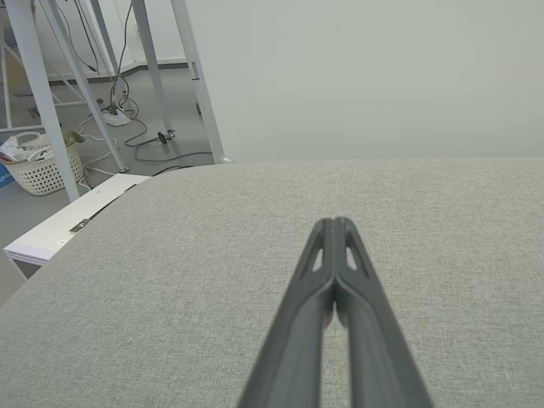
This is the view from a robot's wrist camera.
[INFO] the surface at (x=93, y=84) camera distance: 2.648 m
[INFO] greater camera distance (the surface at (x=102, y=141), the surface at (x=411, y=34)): the surface at (x=102, y=141)
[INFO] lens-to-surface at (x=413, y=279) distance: 0.256 m
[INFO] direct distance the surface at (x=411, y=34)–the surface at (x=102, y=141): 1.557 m
